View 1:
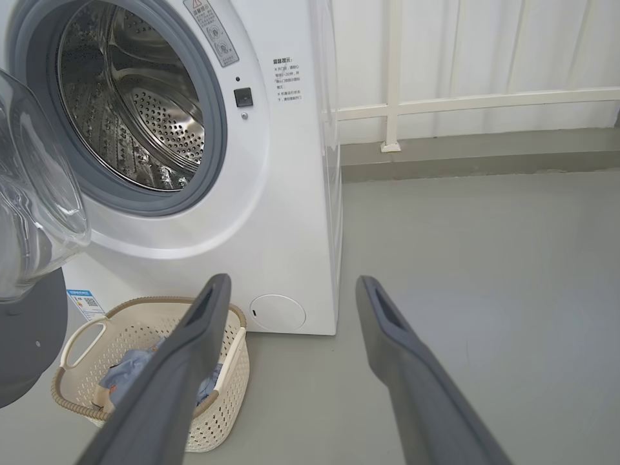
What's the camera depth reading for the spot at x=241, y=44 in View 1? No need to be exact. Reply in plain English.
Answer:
I'd estimate 35 cm.
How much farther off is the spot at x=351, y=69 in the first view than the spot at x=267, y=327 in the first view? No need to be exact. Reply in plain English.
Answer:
Approximately 51 cm.
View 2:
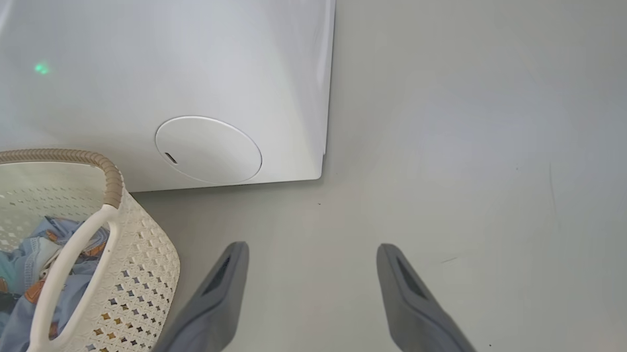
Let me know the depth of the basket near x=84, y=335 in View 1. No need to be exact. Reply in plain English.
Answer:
The basket near x=84, y=335 in View 1 sits about 51 cm away.
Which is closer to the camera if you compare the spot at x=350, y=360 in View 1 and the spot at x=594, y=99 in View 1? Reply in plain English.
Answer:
The spot at x=350, y=360 in View 1, it seems.
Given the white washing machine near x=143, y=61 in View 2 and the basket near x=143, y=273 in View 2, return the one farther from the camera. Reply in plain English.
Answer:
I'd go with the basket.
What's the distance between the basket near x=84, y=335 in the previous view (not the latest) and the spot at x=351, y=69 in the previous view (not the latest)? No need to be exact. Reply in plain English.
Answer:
Just about 110 cm.
